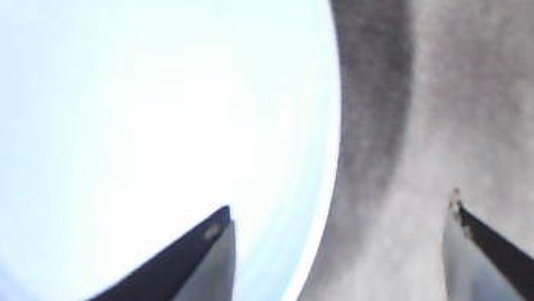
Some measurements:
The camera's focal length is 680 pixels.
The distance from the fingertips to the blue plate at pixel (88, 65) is 13.9cm.
